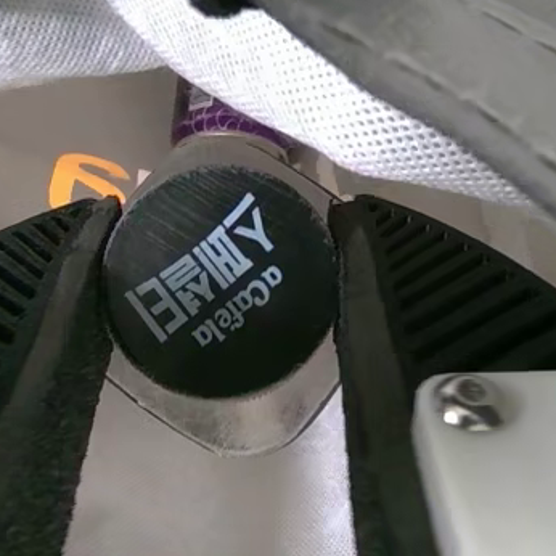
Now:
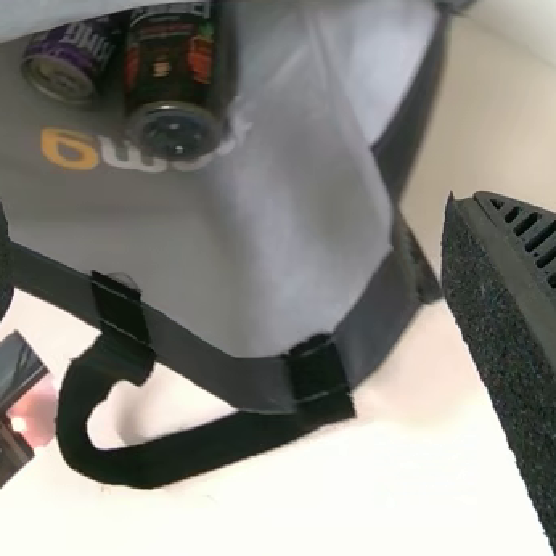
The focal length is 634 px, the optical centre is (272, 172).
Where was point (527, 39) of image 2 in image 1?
out of view
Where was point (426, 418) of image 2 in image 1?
out of view
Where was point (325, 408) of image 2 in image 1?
out of view
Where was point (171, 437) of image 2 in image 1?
out of view
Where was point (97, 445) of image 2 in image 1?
out of view
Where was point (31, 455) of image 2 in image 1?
out of view
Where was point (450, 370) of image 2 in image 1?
out of view
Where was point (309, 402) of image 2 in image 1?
out of view
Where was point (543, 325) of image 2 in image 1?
on the gripper
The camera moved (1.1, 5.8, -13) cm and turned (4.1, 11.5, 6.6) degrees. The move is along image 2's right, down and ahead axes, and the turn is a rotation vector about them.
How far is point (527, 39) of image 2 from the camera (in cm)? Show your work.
In image 1: out of view, so can't triangulate
Estimated depth: about 43.9 cm
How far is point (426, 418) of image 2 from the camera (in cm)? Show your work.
In image 1: out of view, so can't triangulate
Estimated depth: about 33.8 cm
